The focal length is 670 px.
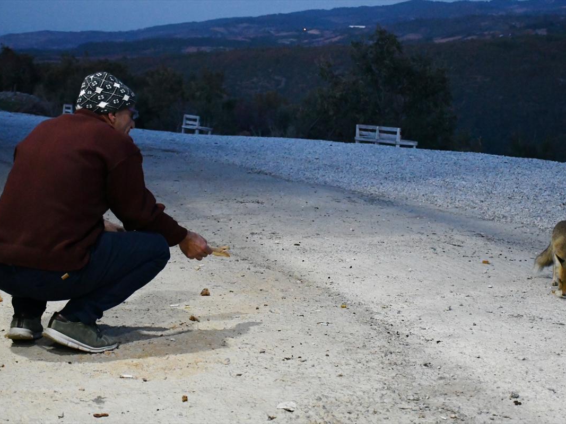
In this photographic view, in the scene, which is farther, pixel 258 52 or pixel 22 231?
pixel 258 52

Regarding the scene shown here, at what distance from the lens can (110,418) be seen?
10.4ft

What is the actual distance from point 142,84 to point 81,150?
137 feet

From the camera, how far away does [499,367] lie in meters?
4.00

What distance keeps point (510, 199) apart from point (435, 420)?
7.55m

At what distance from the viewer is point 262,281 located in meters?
5.60

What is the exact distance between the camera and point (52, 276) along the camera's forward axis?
3481mm

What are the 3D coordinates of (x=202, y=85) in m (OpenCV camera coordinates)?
(-4.81, -7.63, 40.57)

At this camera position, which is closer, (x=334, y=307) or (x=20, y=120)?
(x=334, y=307)

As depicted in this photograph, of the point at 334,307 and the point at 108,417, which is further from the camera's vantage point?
the point at 334,307

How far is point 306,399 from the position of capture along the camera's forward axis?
341 centimetres

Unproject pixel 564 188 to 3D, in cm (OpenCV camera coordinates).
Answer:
(468, -38, 1109)

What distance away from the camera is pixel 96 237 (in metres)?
3.58

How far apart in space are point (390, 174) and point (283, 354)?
8482mm

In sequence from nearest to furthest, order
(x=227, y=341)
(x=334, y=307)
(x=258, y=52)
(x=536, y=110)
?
(x=227, y=341) → (x=334, y=307) → (x=536, y=110) → (x=258, y=52)

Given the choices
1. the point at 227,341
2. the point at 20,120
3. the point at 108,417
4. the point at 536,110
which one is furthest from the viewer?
the point at 536,110

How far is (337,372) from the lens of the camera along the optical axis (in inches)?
149

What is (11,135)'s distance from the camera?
1633 centimetres

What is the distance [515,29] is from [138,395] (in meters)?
84.0

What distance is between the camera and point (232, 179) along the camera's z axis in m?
10.9

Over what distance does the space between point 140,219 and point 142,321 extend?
1.15m

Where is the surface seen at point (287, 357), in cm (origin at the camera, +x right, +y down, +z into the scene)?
(3, 85, 394)

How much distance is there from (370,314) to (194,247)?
1608 mm
